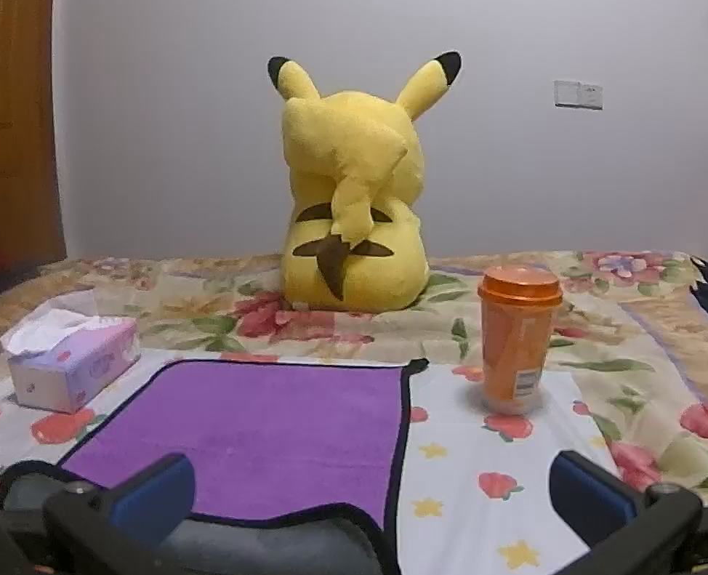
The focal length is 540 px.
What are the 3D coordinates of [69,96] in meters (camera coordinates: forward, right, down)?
(1.856, -1.145, -0.790)

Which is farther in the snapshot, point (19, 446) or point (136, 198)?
point (136, 198)

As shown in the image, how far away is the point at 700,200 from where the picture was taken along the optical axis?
64.91 inches

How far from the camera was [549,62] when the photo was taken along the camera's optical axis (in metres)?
1.624

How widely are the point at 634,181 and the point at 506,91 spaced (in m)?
0.547

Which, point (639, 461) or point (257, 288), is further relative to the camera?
point (257, 288)

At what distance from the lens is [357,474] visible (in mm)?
410

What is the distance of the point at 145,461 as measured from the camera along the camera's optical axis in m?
0.420

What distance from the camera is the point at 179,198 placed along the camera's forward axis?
191.7 cm

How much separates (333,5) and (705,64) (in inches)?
52.35

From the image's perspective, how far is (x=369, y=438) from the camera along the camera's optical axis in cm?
46.0

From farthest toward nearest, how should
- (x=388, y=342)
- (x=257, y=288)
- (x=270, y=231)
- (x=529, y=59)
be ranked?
(x=270, y=231), (x=529, y=59), (x=257, y=288), (x=388, y=342)

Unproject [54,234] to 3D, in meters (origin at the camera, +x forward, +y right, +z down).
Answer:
(1.906, -1.196, -0.233)

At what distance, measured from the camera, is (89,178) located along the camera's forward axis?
1.939m

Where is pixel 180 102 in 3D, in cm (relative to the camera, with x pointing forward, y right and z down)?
(181.8, -63.3, -68.5)

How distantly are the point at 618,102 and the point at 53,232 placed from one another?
2.157 meters

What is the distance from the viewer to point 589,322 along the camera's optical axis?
0.785 meters

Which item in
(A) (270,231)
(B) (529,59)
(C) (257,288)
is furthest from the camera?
(A) (270,231)

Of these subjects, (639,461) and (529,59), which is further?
(529,59)

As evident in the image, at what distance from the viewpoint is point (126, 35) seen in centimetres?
176.7

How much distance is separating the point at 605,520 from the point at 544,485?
0.327m

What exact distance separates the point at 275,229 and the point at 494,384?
1494 mm

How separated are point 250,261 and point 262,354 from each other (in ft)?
1.732
